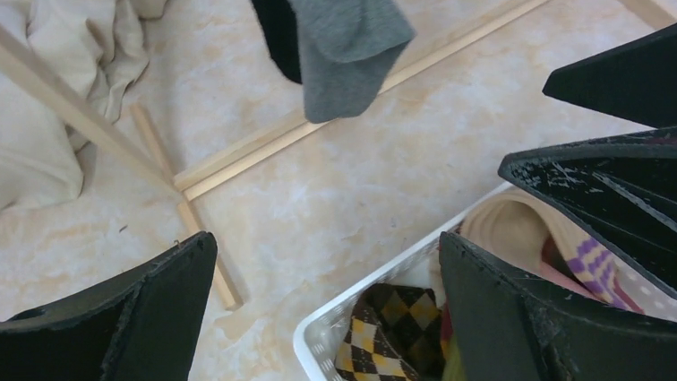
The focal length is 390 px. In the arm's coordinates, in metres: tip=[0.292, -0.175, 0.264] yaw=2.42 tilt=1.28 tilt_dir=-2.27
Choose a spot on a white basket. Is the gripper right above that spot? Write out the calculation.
White basket: pixel (321, 331)
Spot straight below the gripper: (342, 303)
Error right in the picture ≈ -0.019 m
Error up in the picture ≈ -0.019 m
Picture right, in the arm's axes = (cos(yaw), sin(yaw)) = (cos(2.42), sin(2.42)) = (-0.751, 0.661)
Picture up, in the arm's axes = (-sin(yaw), cos(yaw)) = (-0.661, -0.751)
Move = error right × picture right + error up × picture up = -0.019 × (-0.751, 0.661) + (-0.019) × (-0.661, -0.751) = (0.027, 0.002) m
New position = tip + move = (0.292, -0.175) + (0.027, 0.002) = (0.319, -0.173) m
Length of the move = √(0.027² + 0.002²) = 0.027 m
Lined up (within 0.02 m)? 0.027 ≥ 0.02, so no
